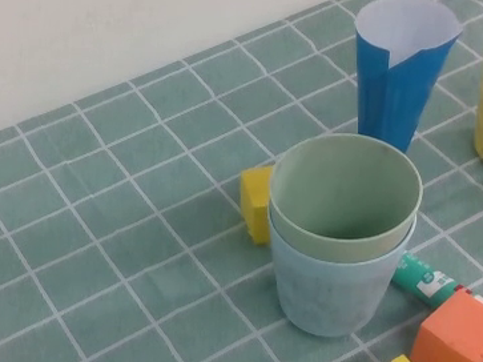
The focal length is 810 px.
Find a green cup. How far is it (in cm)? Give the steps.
Location: (345, 190)
Endpoints: (270, 198), (419, 198)
Span in the image = 419 - 270 = 149 px
Physical span ≈ 7.7 cm
Depth = focal length · physical span / span in the image = 810 · 7.7 / 149 = 41.9 cm
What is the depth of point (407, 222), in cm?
40.3
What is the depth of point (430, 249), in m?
0.521
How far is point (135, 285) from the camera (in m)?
0.520
